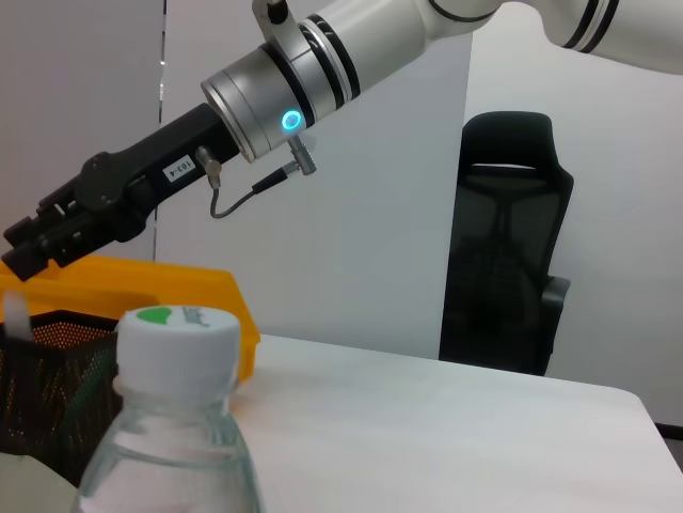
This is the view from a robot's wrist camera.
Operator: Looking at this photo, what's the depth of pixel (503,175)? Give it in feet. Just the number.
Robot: 7.4
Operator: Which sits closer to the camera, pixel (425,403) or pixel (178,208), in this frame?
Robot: pixel (425,403)
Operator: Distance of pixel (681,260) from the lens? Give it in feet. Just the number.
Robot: 7.7
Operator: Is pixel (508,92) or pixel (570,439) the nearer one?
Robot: pixel (570,439)
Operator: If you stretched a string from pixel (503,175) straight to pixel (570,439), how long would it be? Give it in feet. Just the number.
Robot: 5.8
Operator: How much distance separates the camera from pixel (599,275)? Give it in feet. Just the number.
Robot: 7.8
